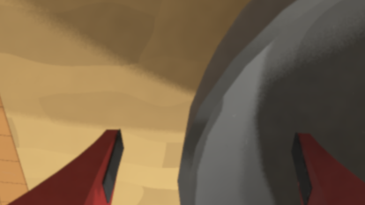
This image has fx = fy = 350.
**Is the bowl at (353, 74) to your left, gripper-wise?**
no

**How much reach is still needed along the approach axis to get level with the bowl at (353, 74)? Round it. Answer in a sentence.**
Ignoring sideways offset, the bowl at (353, 74) is ahead of the fingertips along the approach axis by 4cm.

